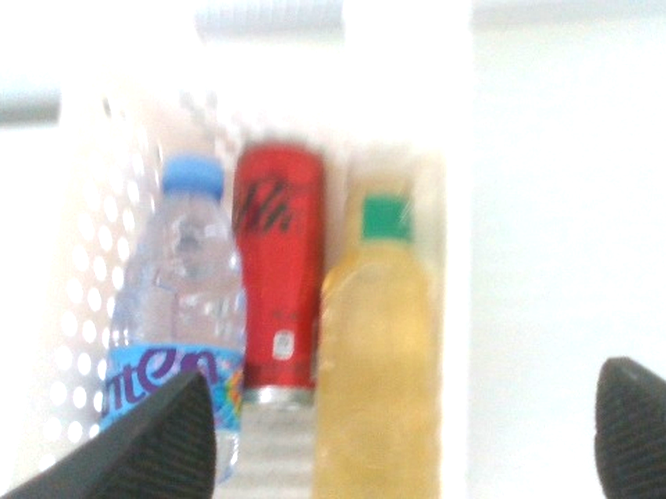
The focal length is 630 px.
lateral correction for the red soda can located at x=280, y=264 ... left
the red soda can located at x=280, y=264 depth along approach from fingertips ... 211mm
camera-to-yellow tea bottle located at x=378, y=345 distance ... 291mm
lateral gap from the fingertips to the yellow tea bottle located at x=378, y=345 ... left by 7mm
